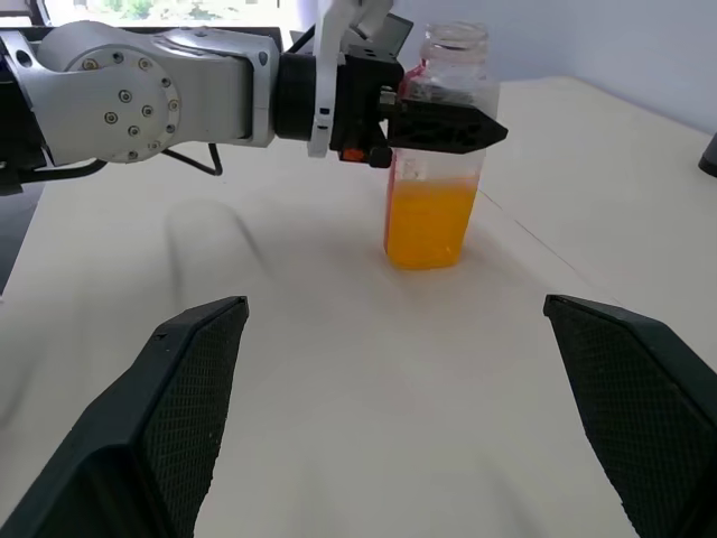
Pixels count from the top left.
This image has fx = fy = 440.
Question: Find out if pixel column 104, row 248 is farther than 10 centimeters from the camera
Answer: yep

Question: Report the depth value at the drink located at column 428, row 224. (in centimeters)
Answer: 30.8 centimeters

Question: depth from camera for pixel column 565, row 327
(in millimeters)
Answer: 96 millimeters

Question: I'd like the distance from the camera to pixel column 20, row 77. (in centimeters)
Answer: 19.0 centimeters

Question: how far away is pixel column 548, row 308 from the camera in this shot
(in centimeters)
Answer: 10.2 centimeters

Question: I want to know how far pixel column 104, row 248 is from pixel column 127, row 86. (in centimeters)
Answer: 16.6 centimeters

